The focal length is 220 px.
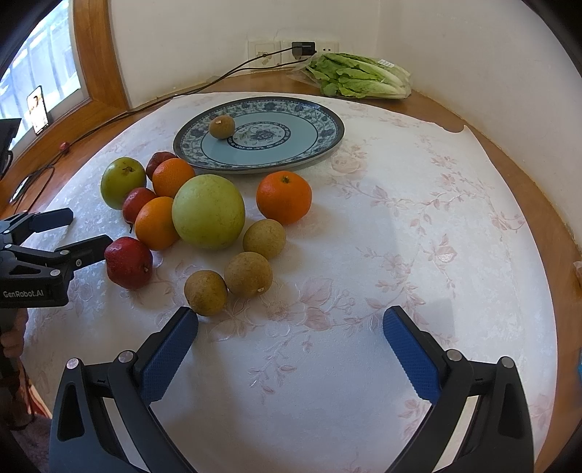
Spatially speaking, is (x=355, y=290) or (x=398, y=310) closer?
(x=398, y=310)

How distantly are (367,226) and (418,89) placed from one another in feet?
1.973

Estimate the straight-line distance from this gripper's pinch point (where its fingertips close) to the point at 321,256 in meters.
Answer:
0.034

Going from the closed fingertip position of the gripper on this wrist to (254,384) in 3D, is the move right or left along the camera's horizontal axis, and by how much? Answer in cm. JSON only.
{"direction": "left", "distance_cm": 1.9}

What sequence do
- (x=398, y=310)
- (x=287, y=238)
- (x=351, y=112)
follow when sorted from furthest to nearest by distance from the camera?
(x=351, y=112), (x=287, y=238), (x=398, y=310)

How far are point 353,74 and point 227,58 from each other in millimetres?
340

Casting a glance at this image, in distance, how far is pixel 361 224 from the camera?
15.2 cm

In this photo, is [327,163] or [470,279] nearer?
[470,279]

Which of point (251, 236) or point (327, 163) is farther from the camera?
point (327, 163)

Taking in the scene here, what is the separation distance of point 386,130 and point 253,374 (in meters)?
0.291

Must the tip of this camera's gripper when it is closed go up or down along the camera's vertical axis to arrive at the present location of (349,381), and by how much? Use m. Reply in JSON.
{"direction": "down", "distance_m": 0.032}

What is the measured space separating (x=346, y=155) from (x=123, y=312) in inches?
8.96

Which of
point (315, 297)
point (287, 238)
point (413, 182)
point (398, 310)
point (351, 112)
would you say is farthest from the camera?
point (351, 112)

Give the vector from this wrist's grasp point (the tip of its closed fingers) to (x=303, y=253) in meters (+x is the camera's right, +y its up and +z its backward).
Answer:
(0.007, 0.030, -0.008)

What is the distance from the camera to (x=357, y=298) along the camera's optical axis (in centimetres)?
12.0

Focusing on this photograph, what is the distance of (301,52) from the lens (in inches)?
16.11

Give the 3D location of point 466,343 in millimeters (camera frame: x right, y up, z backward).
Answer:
(110, -63, -98)

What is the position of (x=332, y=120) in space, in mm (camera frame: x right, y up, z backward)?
(45, 134, -217)

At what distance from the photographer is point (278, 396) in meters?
0.089

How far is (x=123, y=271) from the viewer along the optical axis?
0.333ft

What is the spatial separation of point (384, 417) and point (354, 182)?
17.0 centimetres

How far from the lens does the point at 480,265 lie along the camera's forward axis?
129mm

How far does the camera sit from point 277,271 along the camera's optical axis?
0.426 ft

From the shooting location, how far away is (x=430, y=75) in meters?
0.383

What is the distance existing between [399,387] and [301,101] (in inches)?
11.92

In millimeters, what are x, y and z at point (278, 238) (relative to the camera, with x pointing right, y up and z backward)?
(-7, 3, -124)

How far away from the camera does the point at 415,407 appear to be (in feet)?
0.265
